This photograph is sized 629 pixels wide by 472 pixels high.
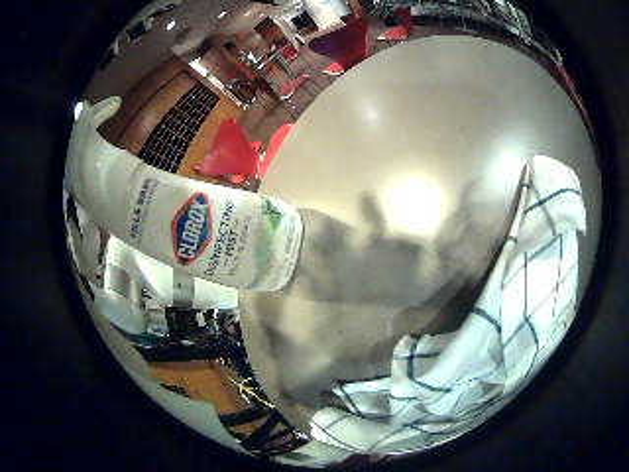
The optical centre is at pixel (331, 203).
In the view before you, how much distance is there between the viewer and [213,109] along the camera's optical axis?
2547 millimetres

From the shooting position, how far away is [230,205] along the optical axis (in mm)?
99

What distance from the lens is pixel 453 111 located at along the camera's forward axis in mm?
125

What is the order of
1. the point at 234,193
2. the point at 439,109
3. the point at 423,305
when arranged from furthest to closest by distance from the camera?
1. the point at 439,109
2. the point at 234,193
3. the point at 423,305

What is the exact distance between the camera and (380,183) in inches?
5.57

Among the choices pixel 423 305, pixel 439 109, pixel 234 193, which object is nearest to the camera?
pixel 423 305

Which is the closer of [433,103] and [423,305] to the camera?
[423,305]

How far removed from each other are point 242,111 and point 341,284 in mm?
4899

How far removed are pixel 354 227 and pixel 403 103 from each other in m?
0.17

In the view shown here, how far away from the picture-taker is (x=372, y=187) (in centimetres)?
14.4

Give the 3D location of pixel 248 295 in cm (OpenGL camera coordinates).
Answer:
(-12.3, -14.2, -17.0)

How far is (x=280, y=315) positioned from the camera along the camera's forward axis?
0.14 meters

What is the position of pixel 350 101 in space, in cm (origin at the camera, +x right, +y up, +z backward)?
(2.8, 15.8, -21.5)

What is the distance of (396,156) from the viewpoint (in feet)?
0.47

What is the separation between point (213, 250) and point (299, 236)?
84mm

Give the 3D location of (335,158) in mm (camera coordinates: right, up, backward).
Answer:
(2, 50, -182)

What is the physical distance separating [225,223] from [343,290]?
112 mm

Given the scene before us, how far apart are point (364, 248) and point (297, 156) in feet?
0.55

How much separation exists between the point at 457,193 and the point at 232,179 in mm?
1362

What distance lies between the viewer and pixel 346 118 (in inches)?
7.92

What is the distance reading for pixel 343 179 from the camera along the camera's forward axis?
16.5 cm

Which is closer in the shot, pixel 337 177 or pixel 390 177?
pixel 390 177

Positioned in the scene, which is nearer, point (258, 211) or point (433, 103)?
point (258, 211)
